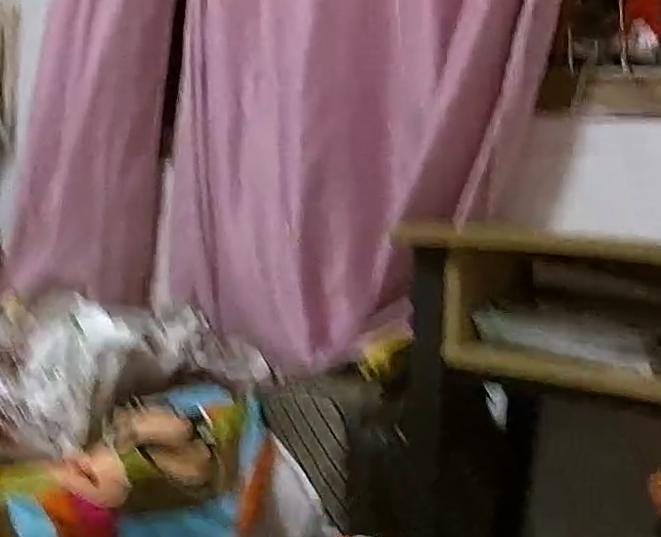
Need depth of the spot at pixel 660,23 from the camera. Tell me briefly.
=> About 85.7 cm.
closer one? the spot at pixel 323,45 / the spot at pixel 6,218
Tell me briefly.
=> Closer: the spot at pixel 323,45
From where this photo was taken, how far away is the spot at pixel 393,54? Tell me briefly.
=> Estimated at 108.8 cm.
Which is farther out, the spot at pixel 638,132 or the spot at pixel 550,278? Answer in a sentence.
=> The spot at pixel 638,132 is deeper.
